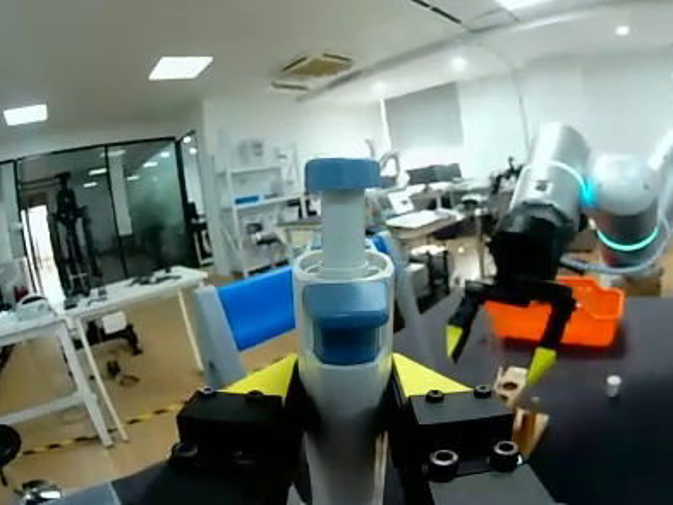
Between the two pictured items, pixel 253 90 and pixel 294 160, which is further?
pixel 294 160

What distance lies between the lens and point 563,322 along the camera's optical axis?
0.328 metres

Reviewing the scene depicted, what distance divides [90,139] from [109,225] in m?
1.391

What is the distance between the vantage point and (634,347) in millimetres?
491

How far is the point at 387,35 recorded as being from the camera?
3385 millimetres

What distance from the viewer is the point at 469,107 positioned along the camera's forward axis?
17.247 ft

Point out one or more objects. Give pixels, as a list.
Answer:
- pipette (344, 308)

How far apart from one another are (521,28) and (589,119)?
1915 millimetres

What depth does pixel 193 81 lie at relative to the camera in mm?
3830

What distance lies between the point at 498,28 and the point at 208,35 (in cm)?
303.6

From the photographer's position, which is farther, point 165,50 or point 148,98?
point 148,98

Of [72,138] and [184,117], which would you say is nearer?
[72,138]

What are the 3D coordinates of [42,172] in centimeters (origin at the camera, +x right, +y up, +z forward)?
(-447.5, 108.8, 408.8)

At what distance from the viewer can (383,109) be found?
6424mm

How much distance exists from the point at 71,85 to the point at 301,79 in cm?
308.0

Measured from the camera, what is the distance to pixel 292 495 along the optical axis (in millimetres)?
346

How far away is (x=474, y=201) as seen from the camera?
8.764 ft

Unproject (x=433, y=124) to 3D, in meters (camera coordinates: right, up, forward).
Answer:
(1.665, 2.171, 5.810)
